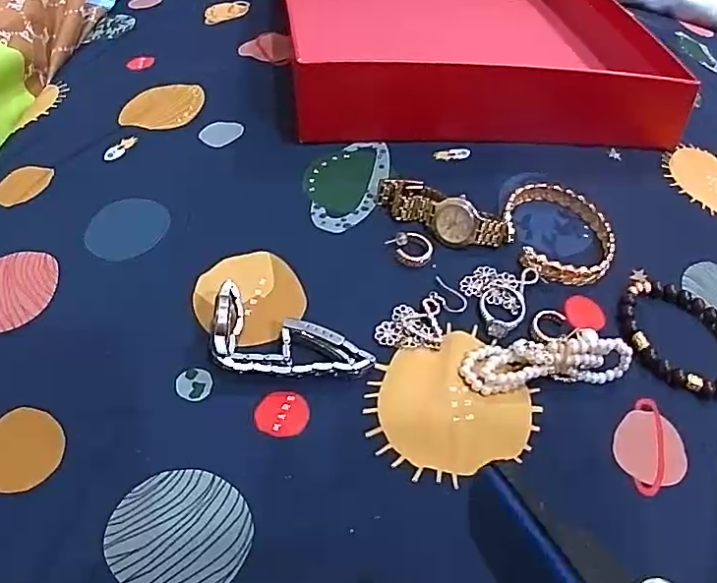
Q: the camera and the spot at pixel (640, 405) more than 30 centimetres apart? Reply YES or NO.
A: NO
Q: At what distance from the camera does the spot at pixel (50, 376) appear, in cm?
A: 20.8 centimetres
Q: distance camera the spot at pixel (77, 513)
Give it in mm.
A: 174 millimetres
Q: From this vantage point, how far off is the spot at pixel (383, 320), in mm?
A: 242 millimetres
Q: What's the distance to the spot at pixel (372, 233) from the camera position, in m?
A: 0.274 metres
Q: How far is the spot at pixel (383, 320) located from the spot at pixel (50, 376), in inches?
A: 5.2 inches
